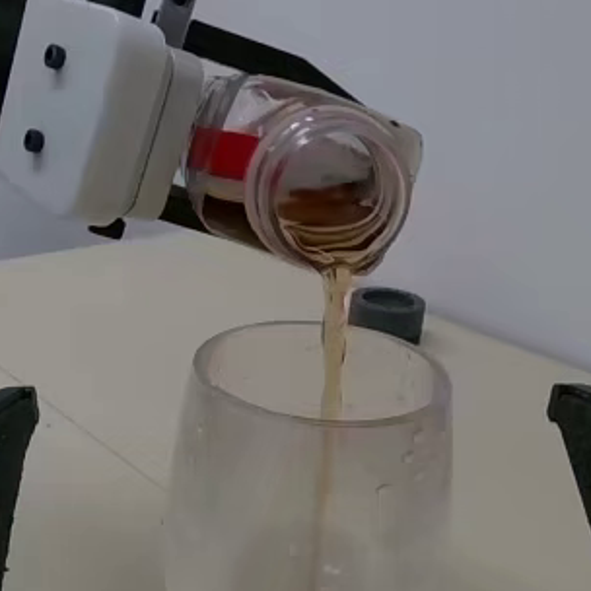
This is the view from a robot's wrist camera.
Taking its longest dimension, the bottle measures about 55 millimeters.
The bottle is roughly 39 millimeters across.
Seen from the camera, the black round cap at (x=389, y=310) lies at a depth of 640 millimeters.
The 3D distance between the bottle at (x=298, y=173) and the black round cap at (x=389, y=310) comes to 481 millimeters.
